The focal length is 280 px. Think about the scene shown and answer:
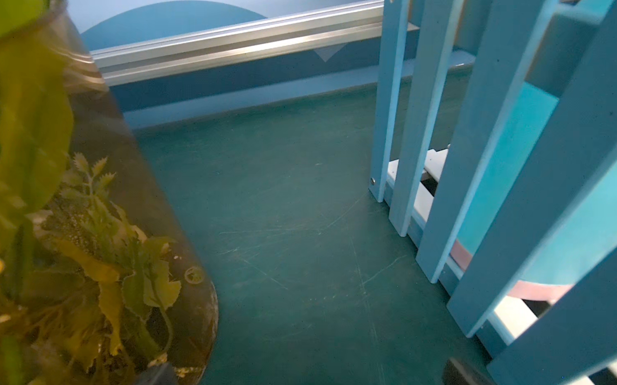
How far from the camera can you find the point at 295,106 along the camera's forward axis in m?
0.352

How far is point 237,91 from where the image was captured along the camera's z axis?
1.243 ft

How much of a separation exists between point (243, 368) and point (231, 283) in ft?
0.180

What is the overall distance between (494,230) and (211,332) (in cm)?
16.2

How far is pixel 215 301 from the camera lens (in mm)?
183

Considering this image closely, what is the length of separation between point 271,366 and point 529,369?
12.7 cm

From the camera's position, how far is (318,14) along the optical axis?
1.031ft

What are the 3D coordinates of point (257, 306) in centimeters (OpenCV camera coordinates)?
(-3.4, 7.2, 18.3)

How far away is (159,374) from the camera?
0.274 feet

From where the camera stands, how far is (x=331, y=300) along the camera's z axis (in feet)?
0.589

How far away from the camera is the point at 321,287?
187 mm

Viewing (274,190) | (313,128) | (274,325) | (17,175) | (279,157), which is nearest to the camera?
(17,175)

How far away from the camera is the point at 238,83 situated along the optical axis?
37.2 centimetres

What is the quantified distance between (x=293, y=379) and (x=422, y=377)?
0.231ft

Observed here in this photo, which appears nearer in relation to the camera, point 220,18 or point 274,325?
point 274,325

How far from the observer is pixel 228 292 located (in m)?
0.192

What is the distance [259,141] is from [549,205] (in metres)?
0.263

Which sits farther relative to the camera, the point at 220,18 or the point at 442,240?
the point at 220,18

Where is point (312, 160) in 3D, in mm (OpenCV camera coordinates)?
(4, -29, 278)

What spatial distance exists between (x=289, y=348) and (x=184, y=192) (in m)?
0.175

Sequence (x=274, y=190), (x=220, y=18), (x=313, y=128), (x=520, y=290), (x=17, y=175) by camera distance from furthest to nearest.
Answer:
(x=220, y=18), (x=313, y=128), (x=274, y=190), (x=520, y=290), (x=17, y=175)

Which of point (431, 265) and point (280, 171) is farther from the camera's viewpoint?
point (280, 171)

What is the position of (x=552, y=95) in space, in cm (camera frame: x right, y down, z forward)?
(7.7, -2.9, 8.9)
